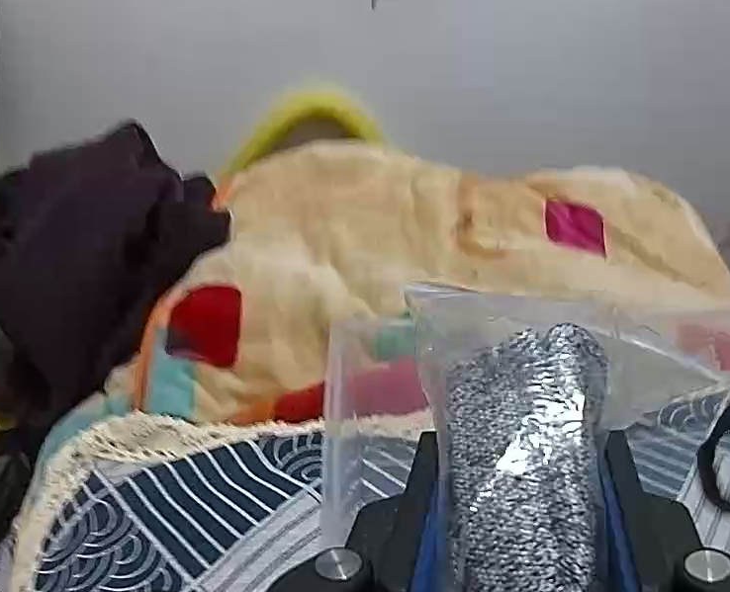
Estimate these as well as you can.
<question>Can the camera see the cream blanket right now? Write 1 for yes and 0 for no.</question>
<answer>1</answer>
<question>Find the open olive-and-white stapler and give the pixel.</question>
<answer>Open olive-and-white stapler not visible.</answer>
